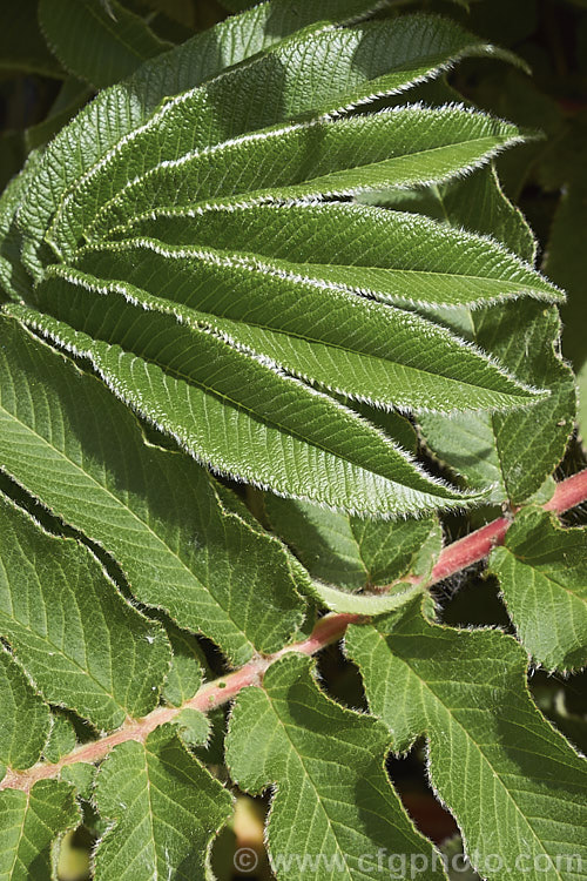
Prompt: How long would the green leaflet located at [271, 342] be if I held it up to a ruler? Answer in a sentence.
Response: My estimate is 10.3 centimeters.

Prompt: What's the distance to the green leaflet located at [271, 342] from the camera position? Tell me briefly.
Response: Roughly 25.6 centimeters from the viewpoint.

